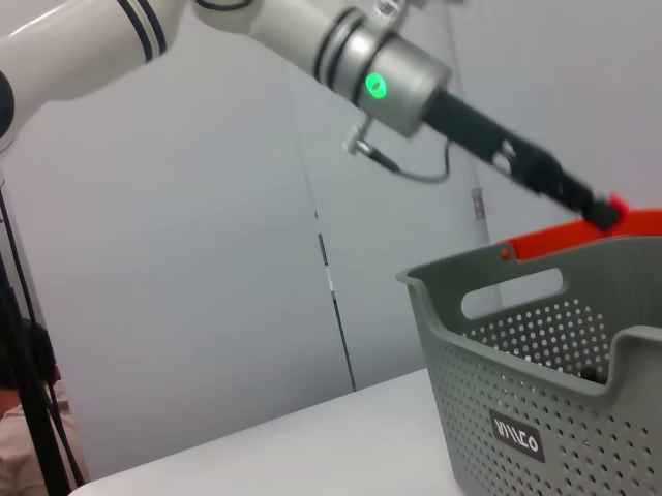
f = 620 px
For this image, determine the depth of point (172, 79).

89.3 centimeters

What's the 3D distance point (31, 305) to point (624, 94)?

104.3 centimeters

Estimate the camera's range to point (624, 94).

64.0 centimeters

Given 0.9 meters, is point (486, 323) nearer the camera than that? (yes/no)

yes

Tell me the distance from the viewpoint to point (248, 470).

70.7 centimeters

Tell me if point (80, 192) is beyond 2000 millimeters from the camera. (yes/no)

no

